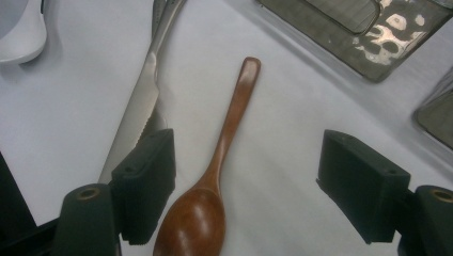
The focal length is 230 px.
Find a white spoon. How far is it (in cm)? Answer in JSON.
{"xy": [22, 43], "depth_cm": 21.1}
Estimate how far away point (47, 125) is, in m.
0.19
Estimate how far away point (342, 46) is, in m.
0.19
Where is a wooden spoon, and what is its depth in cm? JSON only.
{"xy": [190, 235], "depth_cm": 14.1}
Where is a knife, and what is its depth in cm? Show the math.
Location: (145, 93)
Edge pixels: (134, 88), (157, 97)
Span in the image = sqrt((157 - 134)**2 + (97 - 88)**2) = 25 px
Physical span ~ 2.0 cm
Distance from the camera = focal length * physical span / span in the image = 230 * 2.0 / 25 = 18.4 cm
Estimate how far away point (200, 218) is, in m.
0.14
